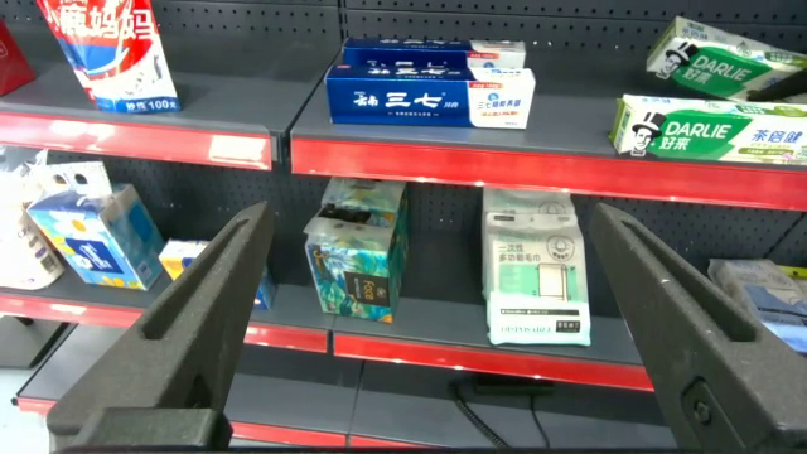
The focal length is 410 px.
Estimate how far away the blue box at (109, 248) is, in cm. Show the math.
True size ≈ 19.4 cm
Edge pixels: (77, 193), (132, 288)
Size in pixels = √((132 − 77)² + (288 − 193)²) = 110 px
Distance from the camera = focal length × true size / size in pixels = 410 × 19.4 / 110 = 72.3 cm
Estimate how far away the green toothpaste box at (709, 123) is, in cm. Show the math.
True size ≈ 5.8 cm
Edge pixels: (708, 159), (711, 101)
Size in pixels = √((711 − 708)² + (159 − 101)²) = 58 px
Distance from the camera = focal length × true size / size in pixels = 410 × 5.8 / 58 = 41.0 cm
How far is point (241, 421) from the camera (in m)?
0.94
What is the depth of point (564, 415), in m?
1.00
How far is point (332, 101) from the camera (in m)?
0.47
